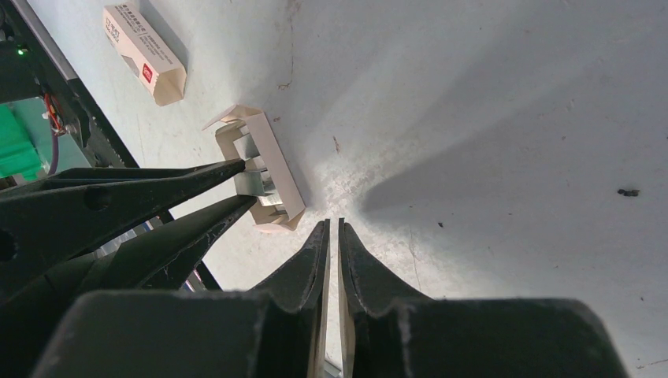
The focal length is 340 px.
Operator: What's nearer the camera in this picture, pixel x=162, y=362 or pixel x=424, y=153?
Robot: pixel x=162, y=362
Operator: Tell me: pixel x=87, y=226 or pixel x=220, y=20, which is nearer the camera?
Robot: pixel x=87, y=226
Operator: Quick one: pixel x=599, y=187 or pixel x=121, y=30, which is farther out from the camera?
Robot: pixel x=121, y=30
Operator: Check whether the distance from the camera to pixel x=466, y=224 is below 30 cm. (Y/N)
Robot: Y
